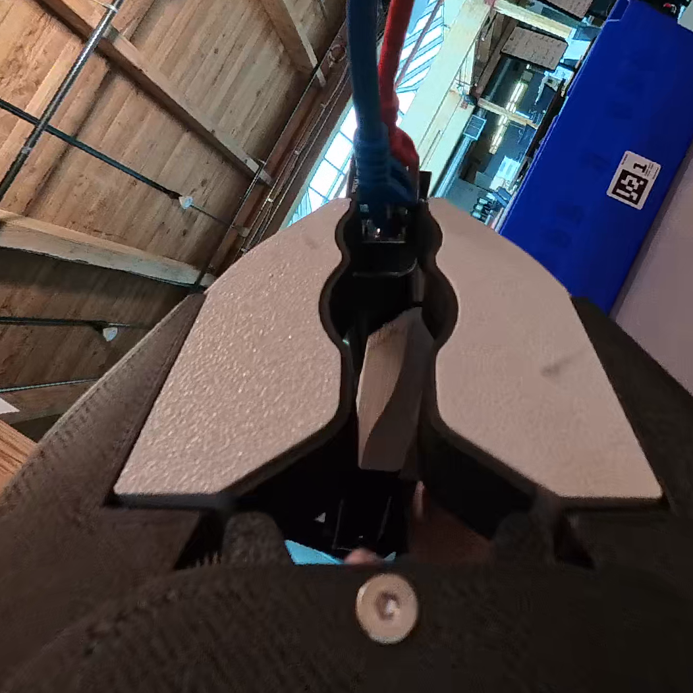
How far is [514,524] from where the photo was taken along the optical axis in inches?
2.54

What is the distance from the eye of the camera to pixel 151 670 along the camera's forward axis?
0.05m

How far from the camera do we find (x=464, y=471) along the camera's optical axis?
7.4 centimetres

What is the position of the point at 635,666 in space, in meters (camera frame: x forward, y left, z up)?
(0.051, -0.026, -0.027)

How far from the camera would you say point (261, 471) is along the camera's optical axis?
0.235 ft

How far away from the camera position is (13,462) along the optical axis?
3.132 ft

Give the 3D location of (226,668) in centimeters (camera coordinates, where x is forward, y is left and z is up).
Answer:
(5.4, 1.0, -2.6)

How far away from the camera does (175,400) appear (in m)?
0.08

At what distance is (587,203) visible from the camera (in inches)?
15.37

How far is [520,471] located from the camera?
69 millimetres

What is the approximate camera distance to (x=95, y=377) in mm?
5164
